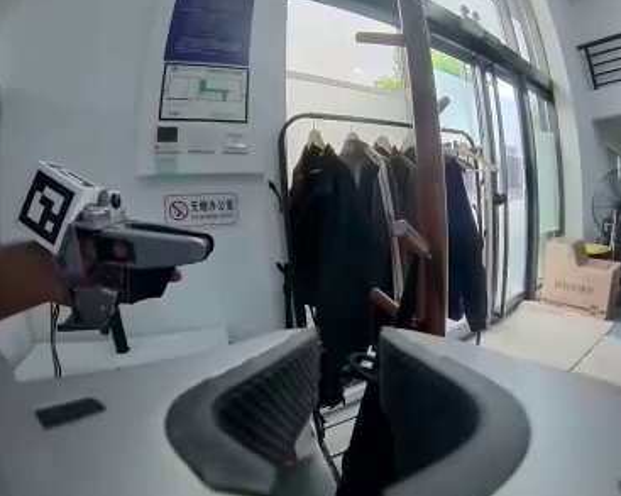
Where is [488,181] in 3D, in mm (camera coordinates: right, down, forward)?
(1415, -497, 1688)

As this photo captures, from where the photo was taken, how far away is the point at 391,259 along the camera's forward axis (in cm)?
74.8

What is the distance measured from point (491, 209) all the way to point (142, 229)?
2233 mm

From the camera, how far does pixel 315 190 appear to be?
31.85 inches

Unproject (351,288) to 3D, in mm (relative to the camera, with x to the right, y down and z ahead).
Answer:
(118, 122, 752)

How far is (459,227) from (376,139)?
0.484 m

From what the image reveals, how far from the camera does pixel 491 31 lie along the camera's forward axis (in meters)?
1.679

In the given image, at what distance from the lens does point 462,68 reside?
1537mm

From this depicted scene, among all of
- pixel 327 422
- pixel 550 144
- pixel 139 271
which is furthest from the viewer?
pixel 550 144

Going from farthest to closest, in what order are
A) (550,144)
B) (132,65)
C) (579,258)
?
(550,144)
(579,258)
(132,65)

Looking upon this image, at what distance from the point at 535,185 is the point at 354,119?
7.872 feet

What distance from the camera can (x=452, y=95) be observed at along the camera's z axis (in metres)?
1.537

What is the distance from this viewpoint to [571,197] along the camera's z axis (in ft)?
7.181

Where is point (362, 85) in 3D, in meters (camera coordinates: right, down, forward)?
(0.294, -0.966, 1.305)

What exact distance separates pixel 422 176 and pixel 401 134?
0.886 metres

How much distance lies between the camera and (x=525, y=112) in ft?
6.039

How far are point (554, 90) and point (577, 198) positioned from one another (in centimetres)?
150.1

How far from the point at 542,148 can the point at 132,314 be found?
378.2 centimetres

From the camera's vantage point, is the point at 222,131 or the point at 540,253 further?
the point at 540,253

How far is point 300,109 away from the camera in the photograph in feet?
3.971

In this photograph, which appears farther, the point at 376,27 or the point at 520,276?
the point at 520,276

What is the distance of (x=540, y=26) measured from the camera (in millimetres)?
1816
